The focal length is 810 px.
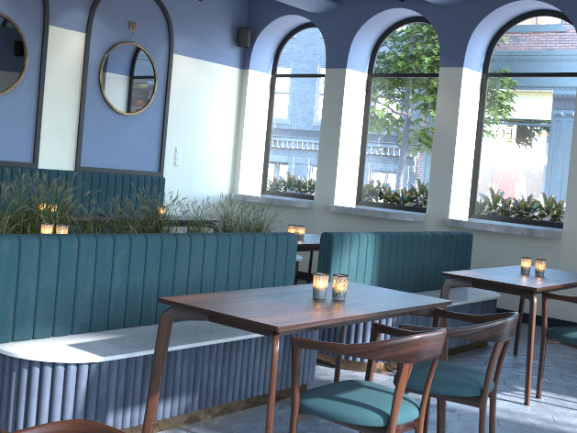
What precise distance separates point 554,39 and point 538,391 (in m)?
4.78

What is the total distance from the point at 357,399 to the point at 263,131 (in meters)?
8.34

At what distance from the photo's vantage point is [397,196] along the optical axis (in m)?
10.1

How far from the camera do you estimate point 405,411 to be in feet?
10.6

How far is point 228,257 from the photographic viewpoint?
4934 millimetres

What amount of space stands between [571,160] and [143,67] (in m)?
4.99

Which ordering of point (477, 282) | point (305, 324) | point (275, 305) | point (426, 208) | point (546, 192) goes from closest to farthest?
point (305, 324)
point (275, 305)
point (477, 282)
point (546, 192)
point (426, 208)

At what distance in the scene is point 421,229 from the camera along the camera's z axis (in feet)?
30.4

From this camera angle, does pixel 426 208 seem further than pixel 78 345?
Yes

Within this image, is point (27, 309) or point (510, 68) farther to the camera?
point (510, 68)

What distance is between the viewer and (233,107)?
10971 mm

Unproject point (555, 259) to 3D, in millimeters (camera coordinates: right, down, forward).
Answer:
(2732, 436, 8293)

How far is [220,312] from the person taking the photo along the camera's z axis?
3.38 metres

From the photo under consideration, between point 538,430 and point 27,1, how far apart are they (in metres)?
6.57

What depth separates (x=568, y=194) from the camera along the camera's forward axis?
8214mm

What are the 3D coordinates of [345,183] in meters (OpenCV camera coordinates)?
(0.72, -0.41, 10.20)

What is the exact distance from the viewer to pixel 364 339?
568 cm

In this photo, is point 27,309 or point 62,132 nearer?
point 27,309

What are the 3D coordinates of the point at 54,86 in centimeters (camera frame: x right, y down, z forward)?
(-252, -140, 879)

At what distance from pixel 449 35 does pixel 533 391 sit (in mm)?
4753

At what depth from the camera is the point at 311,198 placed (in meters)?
10.9

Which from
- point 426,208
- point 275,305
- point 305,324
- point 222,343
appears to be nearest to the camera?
point 305,324

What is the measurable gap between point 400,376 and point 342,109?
7163mm
